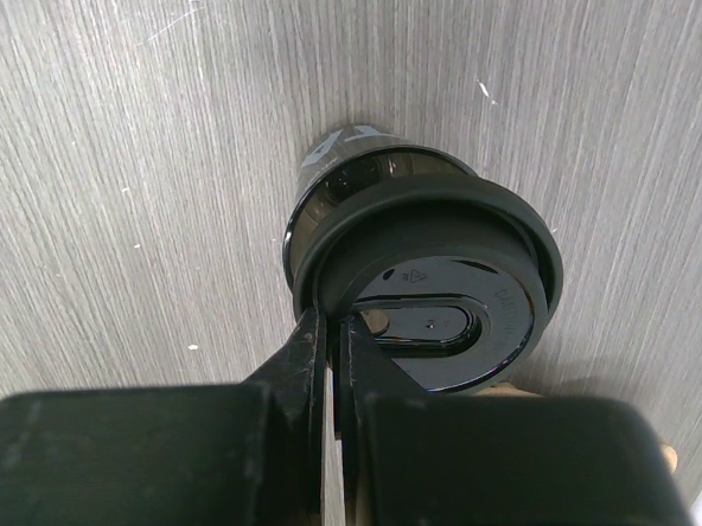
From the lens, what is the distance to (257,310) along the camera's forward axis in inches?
11.96

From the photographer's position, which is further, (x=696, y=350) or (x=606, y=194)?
(x=696, y=350)

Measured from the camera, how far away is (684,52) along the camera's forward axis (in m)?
0.264

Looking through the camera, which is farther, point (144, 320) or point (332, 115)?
point (144, 320)

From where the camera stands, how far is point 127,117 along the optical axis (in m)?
0.231

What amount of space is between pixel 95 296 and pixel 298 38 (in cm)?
19.1

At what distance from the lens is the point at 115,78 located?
0.221 meters

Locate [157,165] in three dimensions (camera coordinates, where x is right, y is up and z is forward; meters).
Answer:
(-0.103, 0.052, 0.245)

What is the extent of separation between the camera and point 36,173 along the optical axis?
0.236m

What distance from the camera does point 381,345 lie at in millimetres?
154

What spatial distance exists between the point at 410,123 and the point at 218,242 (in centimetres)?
13.0

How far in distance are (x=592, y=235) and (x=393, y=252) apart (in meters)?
0.249

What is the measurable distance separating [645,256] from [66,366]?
1.344 ft

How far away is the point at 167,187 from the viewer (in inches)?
9.94

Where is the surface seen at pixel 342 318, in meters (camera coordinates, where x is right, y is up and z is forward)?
(-0.003, -0.016, 0.131)

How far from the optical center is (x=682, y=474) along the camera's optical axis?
509 mm

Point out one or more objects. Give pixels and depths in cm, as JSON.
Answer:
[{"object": "flat black plastic lid", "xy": [439, 297], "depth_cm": 13.8}]

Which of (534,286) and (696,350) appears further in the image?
(696,350)
